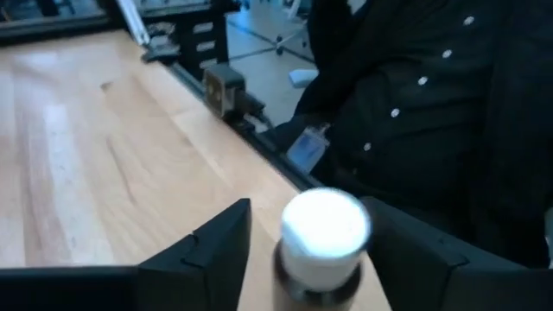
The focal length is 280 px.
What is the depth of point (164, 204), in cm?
22.6
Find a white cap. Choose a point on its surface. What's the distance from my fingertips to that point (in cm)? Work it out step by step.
Where the fingertips would meet: pixel (304, 207), depth ≈ 11.0 cm
White cap: pixel (325, 216), depth ≈ 8.9 cm
Forward = object depth - fingertip depth = 8.9 - 11.0 = -2.1 cm
Right of the fingertips ≈ 0.5 cm
Down from the fingertips ≈ -0.1 cm
Straight-line distance = √(forward² + right² + down²) = √((-2.1)² + 0.5² + (-0.1)²) = 2.2 cm
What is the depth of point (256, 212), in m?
0.222
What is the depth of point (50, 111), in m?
0.327
